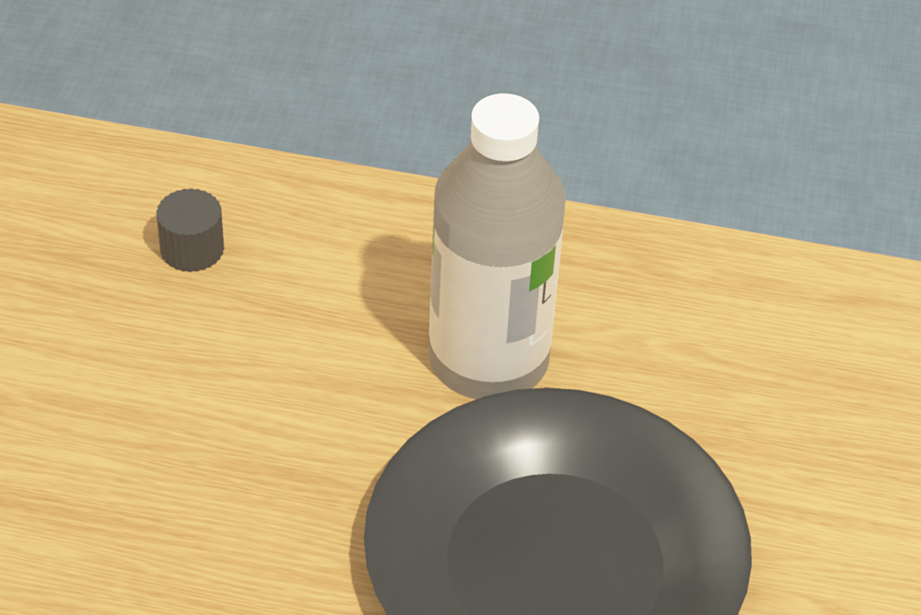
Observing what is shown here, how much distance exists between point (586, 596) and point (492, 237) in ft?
0.56

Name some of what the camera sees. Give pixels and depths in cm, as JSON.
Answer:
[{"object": "bottle", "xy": [496, 255], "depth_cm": 96.9}]

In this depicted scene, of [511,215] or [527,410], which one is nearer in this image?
[511,215]

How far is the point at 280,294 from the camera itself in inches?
42.93

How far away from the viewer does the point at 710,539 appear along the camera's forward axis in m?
0.98

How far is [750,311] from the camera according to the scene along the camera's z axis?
3.589 feet

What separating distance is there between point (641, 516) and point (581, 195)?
1.34 metres

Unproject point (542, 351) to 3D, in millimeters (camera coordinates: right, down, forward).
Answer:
(40, 22, 1040)

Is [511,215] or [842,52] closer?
[511,215]

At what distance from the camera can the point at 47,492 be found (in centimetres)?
100.2

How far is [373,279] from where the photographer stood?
1100 mm

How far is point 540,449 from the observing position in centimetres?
101.8

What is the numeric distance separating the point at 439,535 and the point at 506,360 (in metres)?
0.10

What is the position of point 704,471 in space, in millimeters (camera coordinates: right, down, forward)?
(116, 77, 998)

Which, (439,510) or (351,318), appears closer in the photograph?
(439,510)

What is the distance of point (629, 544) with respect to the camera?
98.8cm

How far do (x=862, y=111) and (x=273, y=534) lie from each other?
157.3 cm

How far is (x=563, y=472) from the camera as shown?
1.01 meters
